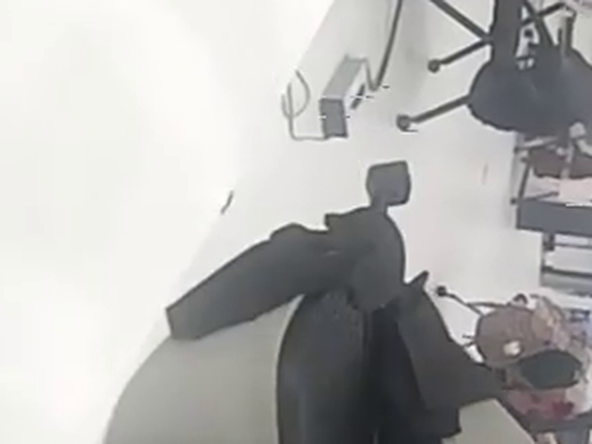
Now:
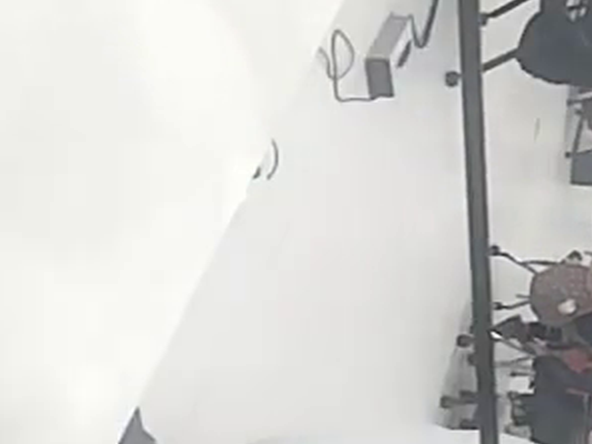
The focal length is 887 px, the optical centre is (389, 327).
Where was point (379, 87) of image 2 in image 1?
[332, 127]
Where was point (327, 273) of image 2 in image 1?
hidden
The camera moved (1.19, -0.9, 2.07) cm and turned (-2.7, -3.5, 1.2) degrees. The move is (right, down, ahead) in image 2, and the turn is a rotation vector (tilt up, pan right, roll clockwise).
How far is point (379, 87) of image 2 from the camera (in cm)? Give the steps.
In image 1: (332, 127)
Lens distortion: small
With the camera's turn undone = (332, 127) rotated by (2.7, 3.5, -1.2) degrees = (381, 84)
Parallax in y = 84 − 87 = -3 px, too small to triangulate
Estimated depth ≈ 259.8 cm
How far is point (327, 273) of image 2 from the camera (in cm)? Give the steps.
In image 1: hidden, so can't triangulate
Estimated depth ≈ 247.7 cm
